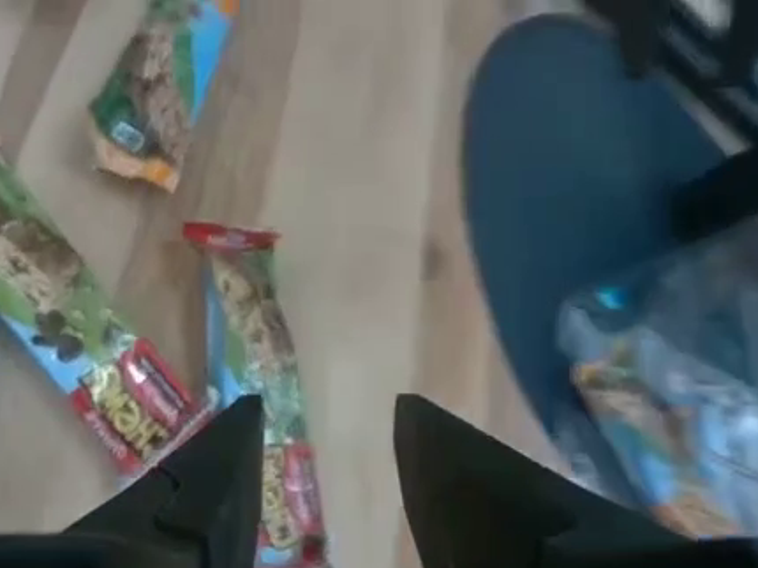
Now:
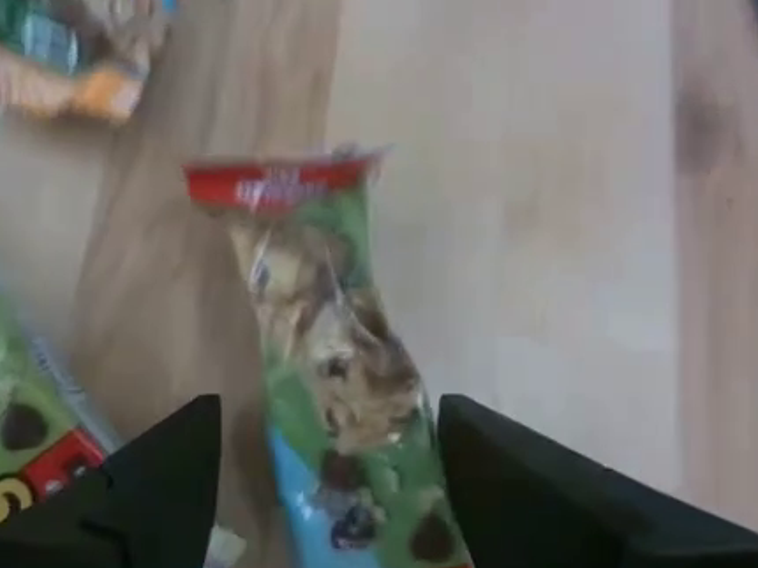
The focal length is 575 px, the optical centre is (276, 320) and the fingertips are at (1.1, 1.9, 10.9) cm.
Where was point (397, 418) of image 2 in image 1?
[284, 367]
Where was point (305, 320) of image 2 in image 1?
[246, 312]
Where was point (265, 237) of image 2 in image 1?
[228, 266]
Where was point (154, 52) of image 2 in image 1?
[184, 156]
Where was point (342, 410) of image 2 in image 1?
[258, 359]
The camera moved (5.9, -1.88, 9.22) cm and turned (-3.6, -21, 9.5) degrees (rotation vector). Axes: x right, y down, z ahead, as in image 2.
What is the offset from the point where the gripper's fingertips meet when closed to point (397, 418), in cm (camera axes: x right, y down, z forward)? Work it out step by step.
In image 1: (284, 367)
Lens distortion: small
Without the rotation = (284, 367) rotated by (3.6, 21, -9.5) degrees = (510, 312)
Parallax in x = 510 - 397 = 113 px
Pixels from centre = 510 - 276 = 234 px
Depth = (focal length * move right - pixels from centre * move ahead) / parallax = (575 * 5.9 - 234 * 9.22) / 113 = (3392.5 - 2157.48) / 113 = 1235.02 / 113 = 10.9 cm
Right of the camera = (x - centre x) * depth / focal length = (397 - 276) * 10.9 / 575 = 2.3 cm
Down from the camera = (y - centre y) * depth / focal length = (418 - 320) * 10.9 / 575 = 1.9 cm
Offset = (right, down, depth) - fingertips = (2.3, 1.9, 10.9) - (1.1, 1.9, 10.9) = (1.2, 0.0, 0.0) cm
Would the fingertips close on that exact spot? yes
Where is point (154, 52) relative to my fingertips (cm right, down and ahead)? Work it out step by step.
In image 1: (184, 156)
Lens distortion: small
Without the rotation = (184, 156) rotated by (3.6, 21, -9.5) degrees = (367, 116)
Parallax in x = 367 - 154 = 213 px
Pixels from centre = 367 - 276 = 91 px
Depth = (focal length * move right - pixels from centre * move ahead) / parallax = (575 * 5.9 - 91 * 9.22) / 213 = (3392.5 - 839.02) / 213 = 2553.48 / 213 = 12.0 cm
Right of the camera = (x - centre x) * depth / focal length = (154 - 276) * 12.0 / 575 = -2.5 cm
Down from the camera = (y - centre y) * depth / focal length = (52 - 320) * 12.0 / 575 = -5.6 cm
Offset = (right, down, depth) - fingertips = (-2.5, -5.6, 12.0) - (1.1, 1.9, 10.9) = (-3.6, -7.5, 1.1) cm
Would the fingertips close on that exact spot? no
